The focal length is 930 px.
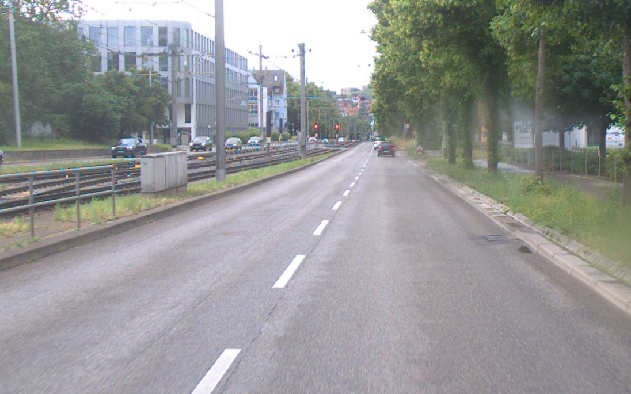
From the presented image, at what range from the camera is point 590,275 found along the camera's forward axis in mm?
10191

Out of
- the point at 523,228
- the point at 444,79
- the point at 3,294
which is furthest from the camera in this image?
the point at 444,79

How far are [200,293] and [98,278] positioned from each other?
161cm

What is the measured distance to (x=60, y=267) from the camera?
459 inches

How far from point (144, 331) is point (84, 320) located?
0.64 meters

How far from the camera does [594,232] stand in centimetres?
1258

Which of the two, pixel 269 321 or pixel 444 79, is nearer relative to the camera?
pixel 269 321

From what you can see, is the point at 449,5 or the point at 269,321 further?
the point at 449,5

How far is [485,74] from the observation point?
106 ft

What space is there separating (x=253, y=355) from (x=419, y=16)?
2343 centimetres

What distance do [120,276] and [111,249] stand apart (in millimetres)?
2865

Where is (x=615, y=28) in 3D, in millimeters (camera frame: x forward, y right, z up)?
(14093, 4684, 2513)

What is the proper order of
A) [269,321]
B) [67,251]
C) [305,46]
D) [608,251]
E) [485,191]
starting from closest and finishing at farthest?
[269,321], [608,251], [67,251], [485,191], [305,46]

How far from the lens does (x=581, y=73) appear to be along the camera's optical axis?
39.1m

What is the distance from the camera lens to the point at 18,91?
245 feet

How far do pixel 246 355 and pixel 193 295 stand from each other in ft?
9.24

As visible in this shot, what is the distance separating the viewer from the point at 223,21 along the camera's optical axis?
30.8 metres

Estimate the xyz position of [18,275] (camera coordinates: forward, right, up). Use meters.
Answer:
(10.99, -3.34, -0.84)

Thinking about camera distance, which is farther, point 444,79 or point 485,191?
point 444,79

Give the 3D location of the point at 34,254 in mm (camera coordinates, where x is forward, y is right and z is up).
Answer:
(12362, -3569, -687)

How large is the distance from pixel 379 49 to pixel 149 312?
44208mm

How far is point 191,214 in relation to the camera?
20.4 m

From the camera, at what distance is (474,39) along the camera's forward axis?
31285 mm
